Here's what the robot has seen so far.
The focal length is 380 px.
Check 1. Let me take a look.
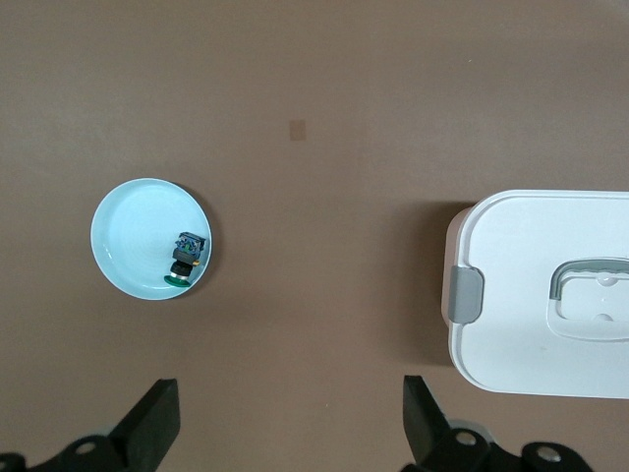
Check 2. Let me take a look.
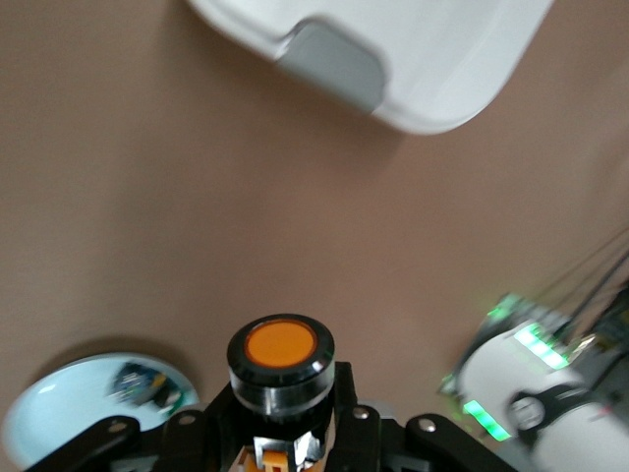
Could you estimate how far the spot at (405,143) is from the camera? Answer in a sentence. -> The spot at (405,143) sits about 425 mm away.
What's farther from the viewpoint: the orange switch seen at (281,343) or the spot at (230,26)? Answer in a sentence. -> The spot at (230,26) is the more distant one.
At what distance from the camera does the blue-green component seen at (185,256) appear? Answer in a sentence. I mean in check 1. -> It's roughly 559 mm from the lens.
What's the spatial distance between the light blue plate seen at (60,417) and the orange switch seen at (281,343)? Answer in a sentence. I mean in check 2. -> The distance is about 439 mm.
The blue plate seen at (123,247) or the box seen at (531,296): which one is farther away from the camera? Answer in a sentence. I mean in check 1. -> The blue plate sits farther back.
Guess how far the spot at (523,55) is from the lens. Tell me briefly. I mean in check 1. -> 539 mm or so.
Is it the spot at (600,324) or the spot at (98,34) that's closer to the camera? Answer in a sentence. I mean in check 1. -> The spot at (600,324) is the nearer one.
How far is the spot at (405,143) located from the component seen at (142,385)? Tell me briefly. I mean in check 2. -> ~393 mm
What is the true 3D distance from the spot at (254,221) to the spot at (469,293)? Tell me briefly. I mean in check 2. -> Best guess: 339 mm.
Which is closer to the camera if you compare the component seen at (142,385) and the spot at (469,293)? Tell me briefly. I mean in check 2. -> The component seen at (142,385), it seems.
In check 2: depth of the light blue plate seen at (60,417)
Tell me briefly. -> Roughly 424 mm.
